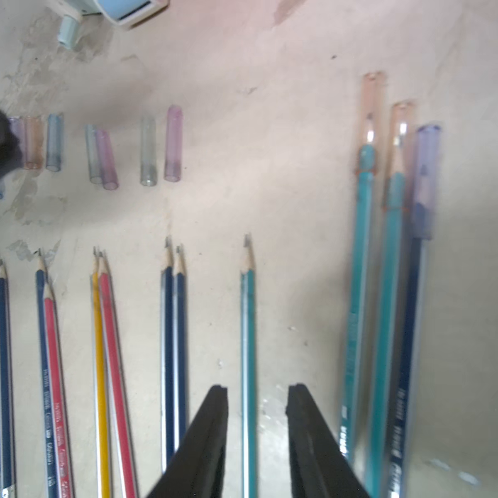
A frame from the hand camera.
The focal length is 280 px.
Relative to my gripper, is the teal pencil at (374, 78) on the left or the right? Answer: Hmm, right.
in the cam frame, jaws up or down toward the blue pencil at (430, 132) Answer: Go up to aim at the blue pencil at (430, 132).
What lateral correction lines the TCP up with the blue pencil at (430, 132)? Roughly is fine. Answer: Best guess: 8 centimeters right.
in gripper-cam coordinates, is the teal pencil at (374, 78) an up move or a down move? Answer: Needs to go up.
fingertips to the teal pencil at (374, 78), forward component along the gripper's axis only? Roughly is fine. Answer: Close to 10 centimeters.
